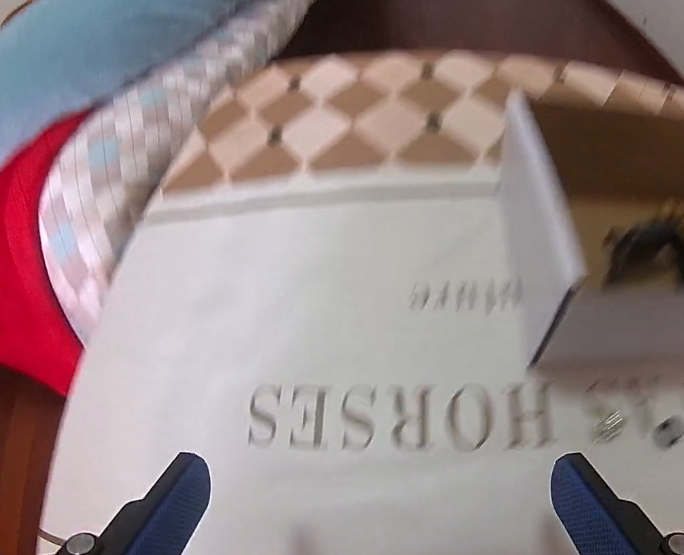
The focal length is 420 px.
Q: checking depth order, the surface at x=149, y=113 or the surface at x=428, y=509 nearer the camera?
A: surface at x=428, y=509
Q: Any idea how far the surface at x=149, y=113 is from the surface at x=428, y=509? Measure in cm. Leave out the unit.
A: 41.9
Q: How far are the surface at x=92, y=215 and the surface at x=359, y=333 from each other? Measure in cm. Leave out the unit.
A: 26.0
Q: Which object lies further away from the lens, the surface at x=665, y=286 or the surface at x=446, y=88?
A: surface at x=446, y=88
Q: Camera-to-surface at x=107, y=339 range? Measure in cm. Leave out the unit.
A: 23.9
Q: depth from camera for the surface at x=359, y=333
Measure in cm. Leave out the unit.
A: 20.8
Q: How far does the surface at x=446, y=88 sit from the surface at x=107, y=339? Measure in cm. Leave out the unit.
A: 32.1
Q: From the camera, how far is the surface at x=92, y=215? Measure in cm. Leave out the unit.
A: 31.0
